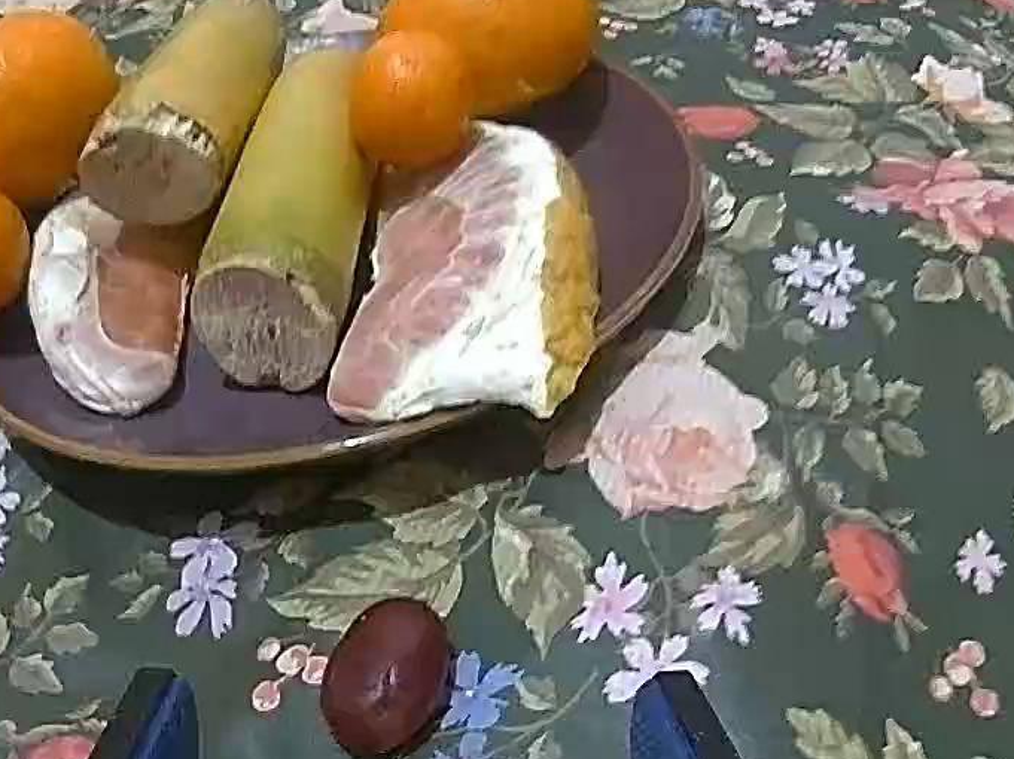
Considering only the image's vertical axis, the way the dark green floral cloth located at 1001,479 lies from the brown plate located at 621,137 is down.
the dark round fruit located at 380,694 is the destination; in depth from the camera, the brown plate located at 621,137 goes closer
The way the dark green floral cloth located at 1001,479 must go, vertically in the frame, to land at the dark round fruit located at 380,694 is down.
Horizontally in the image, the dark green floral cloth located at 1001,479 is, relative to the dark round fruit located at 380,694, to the right.
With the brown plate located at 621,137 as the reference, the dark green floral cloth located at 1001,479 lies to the right in the picture.
